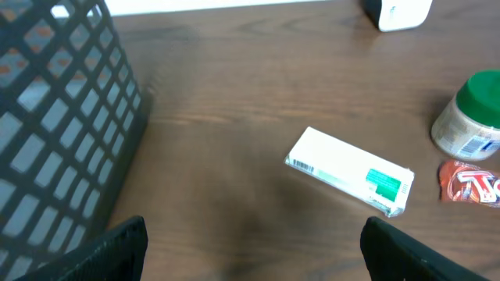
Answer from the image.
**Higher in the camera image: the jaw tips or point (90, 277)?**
In the camera image, the jaw tips appear higher than point (90, 277).

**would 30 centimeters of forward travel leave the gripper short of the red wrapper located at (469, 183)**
Nope.

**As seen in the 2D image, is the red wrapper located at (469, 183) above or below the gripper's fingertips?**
In the 2D image, the red wrapper located at (469, 183) is above the gripper's fingertips.

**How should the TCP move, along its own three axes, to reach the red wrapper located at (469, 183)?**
The fingertips will meet the red wrapper located at (469, 183) after a gripper-frame move of 23.1 centimeters right, 8.5 centimeters down and 14.9 centimeters forward.

